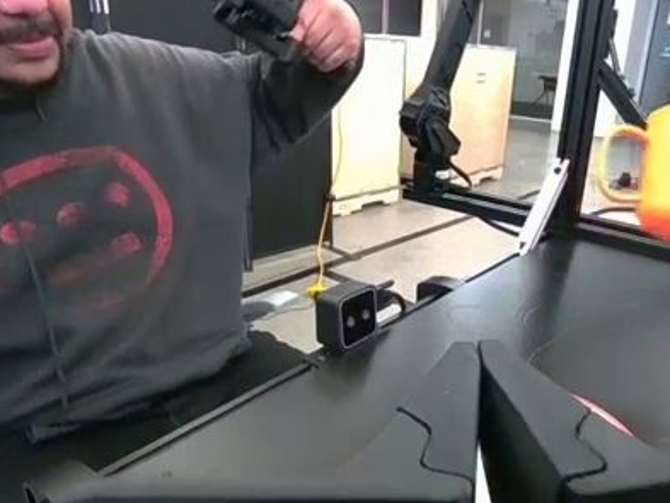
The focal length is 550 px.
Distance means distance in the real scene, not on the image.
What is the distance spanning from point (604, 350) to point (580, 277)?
17.4 cm

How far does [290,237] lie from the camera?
2782 millimetres

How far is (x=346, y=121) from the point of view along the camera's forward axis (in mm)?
3396

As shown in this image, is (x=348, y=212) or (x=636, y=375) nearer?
(x=636, y=375)

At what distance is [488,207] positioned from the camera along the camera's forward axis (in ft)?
2.82

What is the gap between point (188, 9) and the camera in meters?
2.18

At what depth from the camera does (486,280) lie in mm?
596

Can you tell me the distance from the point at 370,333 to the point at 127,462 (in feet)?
0.68

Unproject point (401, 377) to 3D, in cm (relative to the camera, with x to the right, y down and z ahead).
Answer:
(5.2, 9.7, 41.9)

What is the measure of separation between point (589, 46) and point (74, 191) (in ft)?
2.04

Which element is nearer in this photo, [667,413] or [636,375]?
[667,413]

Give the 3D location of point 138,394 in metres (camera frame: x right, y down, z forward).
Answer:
(-0.233, 0.174, 0.700)

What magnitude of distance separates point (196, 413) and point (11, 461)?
0.20 m

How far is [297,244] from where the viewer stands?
2.81 metres

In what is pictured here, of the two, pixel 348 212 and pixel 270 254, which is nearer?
pixel 270 254

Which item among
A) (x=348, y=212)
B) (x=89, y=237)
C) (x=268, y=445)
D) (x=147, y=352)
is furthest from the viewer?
(x=348, y=212)

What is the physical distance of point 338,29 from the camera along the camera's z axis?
0.55 m

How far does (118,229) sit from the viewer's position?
0.64 metres

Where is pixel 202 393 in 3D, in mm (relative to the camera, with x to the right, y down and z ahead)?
(-178, 194, 782)

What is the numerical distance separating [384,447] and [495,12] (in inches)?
198.52

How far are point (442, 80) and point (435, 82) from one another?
1.2cm

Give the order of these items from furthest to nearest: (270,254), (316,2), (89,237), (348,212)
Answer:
(348,212) → (270,254) → (89,237) → (316,2)

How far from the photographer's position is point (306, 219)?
2.81 metres
